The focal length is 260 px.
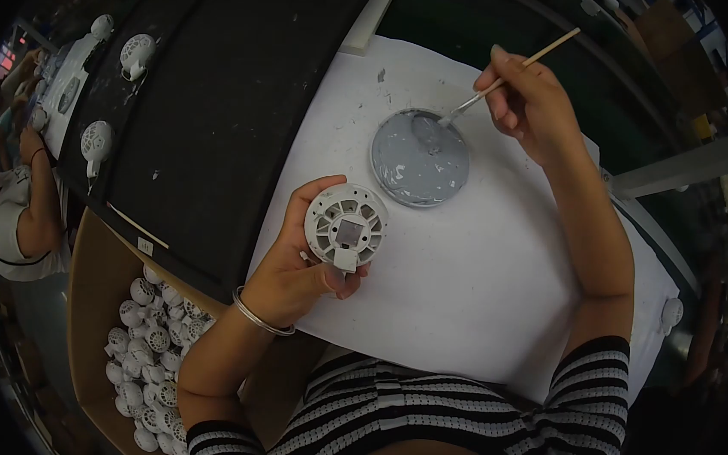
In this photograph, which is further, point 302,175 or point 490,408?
point 302,175

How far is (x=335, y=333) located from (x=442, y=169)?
7.66 inches

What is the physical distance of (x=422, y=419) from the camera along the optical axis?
18.4cm

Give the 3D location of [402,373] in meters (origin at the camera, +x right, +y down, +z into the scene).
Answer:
(0.050, 0.191, 0.306)

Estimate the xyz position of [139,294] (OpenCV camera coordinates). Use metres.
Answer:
(-0.509, 0.156, 0.421)

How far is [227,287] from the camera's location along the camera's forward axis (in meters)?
0.228

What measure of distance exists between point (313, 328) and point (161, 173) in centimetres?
25.1

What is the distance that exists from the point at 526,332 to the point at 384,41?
390 millimetres

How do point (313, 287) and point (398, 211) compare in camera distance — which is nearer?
point (313, 287)

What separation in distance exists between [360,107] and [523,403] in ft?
1.491

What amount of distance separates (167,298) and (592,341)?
2.467 ft

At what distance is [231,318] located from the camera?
8.10 inches

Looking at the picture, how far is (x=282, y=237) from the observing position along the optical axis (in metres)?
0.192

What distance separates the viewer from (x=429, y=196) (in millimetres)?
244

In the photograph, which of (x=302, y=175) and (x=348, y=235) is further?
(x=302, y=175)

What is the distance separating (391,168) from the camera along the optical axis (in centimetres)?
24.3

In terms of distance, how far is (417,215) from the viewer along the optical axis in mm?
259

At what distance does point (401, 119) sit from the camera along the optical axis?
24.9 centimetres

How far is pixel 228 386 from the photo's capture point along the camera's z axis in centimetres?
22.1

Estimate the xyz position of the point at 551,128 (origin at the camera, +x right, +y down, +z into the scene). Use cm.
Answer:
(13.5, -7.0, 14.5)

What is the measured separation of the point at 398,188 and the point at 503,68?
0.143 metres
